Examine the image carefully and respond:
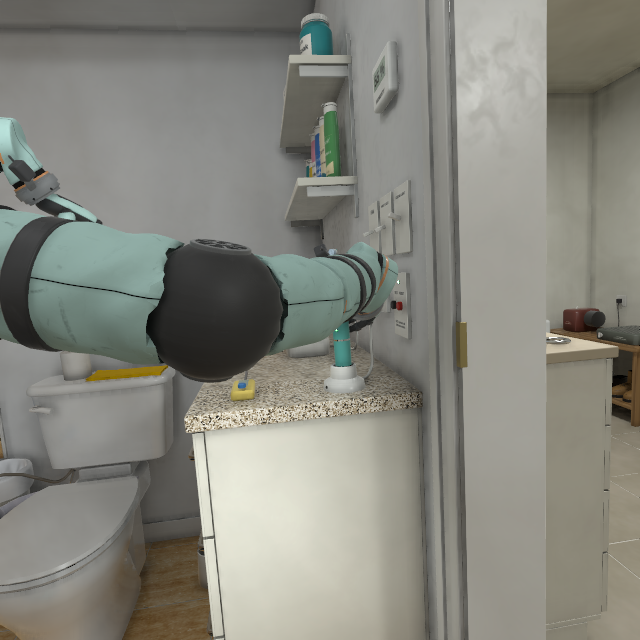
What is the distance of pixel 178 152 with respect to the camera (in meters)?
1.54

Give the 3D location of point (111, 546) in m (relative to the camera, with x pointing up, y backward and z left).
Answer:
(-0.603, -1.069, 0.555)

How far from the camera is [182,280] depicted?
22.8cm

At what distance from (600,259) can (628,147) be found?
81.7 cm

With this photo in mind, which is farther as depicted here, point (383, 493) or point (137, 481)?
point (137, 481)

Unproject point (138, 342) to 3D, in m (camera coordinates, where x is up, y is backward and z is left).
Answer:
(-0.013, -0.234, 0.106)

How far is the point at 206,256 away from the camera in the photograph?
0.776ft

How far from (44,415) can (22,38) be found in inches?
52.50

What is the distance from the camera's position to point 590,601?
1076 mm

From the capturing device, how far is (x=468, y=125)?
0.49 metres

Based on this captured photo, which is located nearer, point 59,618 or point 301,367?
point 301,367

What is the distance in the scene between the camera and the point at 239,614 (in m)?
0.68

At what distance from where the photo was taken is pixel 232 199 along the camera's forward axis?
5.187ft

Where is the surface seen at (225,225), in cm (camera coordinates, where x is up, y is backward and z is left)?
(37.4, -158.8, 37.4)

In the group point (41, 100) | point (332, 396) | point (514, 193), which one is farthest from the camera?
point (41, 100)

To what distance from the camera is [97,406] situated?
4.572 feet

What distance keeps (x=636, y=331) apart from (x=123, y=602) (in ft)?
10.04

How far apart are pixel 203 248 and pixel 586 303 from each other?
12.552ft

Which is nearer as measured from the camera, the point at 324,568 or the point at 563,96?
the point at 324,568

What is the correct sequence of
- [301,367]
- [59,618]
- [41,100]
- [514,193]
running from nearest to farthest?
[514,193], [301,367], [59,618], [41,100]

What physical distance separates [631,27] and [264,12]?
2197 millimetres

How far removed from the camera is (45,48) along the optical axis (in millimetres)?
1439

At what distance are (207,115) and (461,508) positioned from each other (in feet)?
5.12
